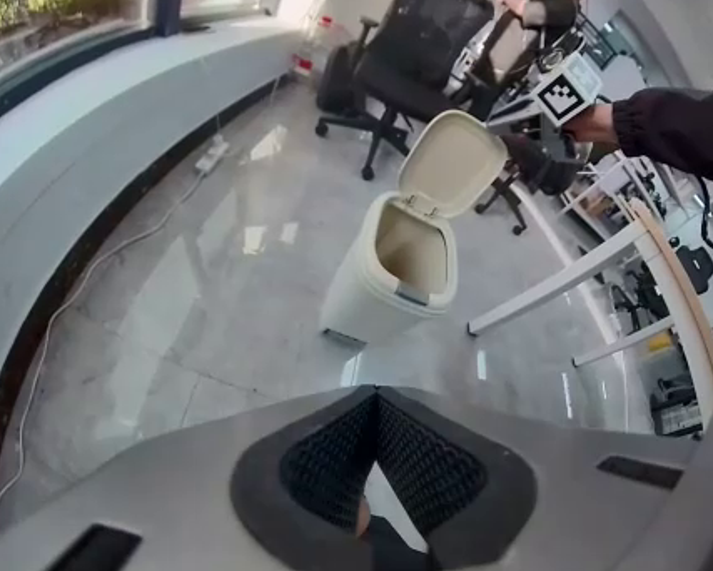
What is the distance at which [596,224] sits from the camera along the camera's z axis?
8.315 feet

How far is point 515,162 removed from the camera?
4.234ft

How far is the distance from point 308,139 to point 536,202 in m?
2.351

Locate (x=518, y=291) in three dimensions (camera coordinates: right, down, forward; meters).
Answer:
(0.912, 0.045, 1.272)

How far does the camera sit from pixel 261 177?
0.922 m

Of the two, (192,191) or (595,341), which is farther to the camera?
(595,341)

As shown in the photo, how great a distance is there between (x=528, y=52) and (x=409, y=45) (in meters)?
0.817

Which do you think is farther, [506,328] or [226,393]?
[506,328]

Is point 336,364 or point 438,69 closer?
point 336,364

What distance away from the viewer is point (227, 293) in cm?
69.4

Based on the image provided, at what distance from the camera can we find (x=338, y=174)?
1.106 metres

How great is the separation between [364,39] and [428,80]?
0.431 metres

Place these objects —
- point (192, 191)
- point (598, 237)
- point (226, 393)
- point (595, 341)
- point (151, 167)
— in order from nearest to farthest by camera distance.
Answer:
point (226, 393) → point (151, 167) → point (192, 191) → point (595, 341) → point (598, 237)

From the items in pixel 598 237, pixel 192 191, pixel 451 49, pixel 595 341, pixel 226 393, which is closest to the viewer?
pixel 226 393

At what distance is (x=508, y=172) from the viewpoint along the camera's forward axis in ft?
4.893

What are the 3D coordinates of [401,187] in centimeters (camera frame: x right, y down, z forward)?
(10.2, -22.2, 54.1)

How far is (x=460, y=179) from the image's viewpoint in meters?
0.507

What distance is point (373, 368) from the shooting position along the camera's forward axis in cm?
76.9

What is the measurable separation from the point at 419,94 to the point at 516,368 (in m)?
1.334

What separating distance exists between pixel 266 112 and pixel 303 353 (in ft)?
3.991

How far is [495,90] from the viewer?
127.5 centimetres

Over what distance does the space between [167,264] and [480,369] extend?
1.145 metres

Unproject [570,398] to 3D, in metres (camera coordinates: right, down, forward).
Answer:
(1.146, 0.641, 1.063)
